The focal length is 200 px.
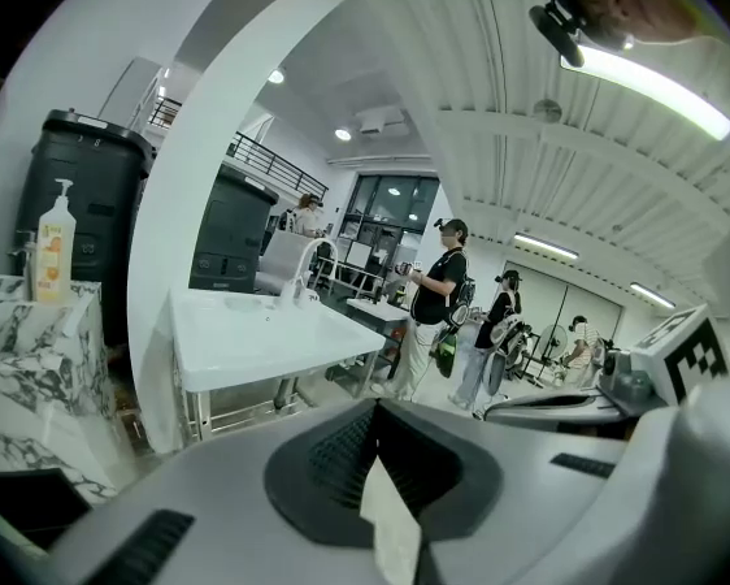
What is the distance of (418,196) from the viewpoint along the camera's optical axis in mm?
5610

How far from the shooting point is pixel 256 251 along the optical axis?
1.111 m

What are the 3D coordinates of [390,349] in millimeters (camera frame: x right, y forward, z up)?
(295, 2218, -661)

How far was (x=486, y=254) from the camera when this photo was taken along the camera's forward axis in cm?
464.7

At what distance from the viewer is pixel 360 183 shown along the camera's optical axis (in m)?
6.810

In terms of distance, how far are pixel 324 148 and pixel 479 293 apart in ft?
23.078

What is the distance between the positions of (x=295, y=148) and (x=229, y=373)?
735.9 centimetres

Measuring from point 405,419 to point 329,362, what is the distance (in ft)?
1.738

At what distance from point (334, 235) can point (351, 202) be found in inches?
56.16

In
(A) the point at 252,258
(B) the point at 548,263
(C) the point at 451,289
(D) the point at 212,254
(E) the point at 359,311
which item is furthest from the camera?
(B) the point at 548,263

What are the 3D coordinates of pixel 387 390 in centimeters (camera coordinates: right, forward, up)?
(21.5, 173.6, -94.0)

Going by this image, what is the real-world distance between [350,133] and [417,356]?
6.601m

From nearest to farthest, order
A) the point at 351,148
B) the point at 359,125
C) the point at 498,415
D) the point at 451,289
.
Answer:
1. the point at 498,415
2. the point at 451,289
3. the point at 359,125
4. the point at 351,148

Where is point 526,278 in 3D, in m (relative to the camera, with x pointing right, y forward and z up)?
(4.098, 4.127, 0.402)

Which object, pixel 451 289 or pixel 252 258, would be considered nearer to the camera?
pixel 252 258

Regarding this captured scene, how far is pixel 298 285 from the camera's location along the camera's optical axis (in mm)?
910

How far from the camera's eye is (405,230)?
5.832 m

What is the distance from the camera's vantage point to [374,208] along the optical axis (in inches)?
255.02

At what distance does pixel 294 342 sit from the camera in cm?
54.0

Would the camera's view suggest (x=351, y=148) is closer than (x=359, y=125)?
No

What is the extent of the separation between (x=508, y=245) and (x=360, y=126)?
5.238m

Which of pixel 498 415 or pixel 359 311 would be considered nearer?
pixel 498 415

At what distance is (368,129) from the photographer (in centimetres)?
449.3
